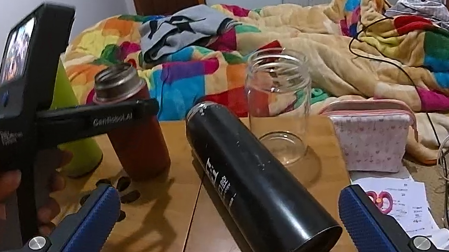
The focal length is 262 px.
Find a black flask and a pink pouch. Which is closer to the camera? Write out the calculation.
Black flask: pixel (258, 189), depth ≈ 19.0 cm
Pink pouch: pixel (372, 134), depth ≈ 43.2 cm
Compare the depths: 19.0 < 43.2
Closer: black flask
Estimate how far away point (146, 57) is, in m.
0.815
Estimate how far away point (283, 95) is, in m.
0.250
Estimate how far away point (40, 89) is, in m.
0.140
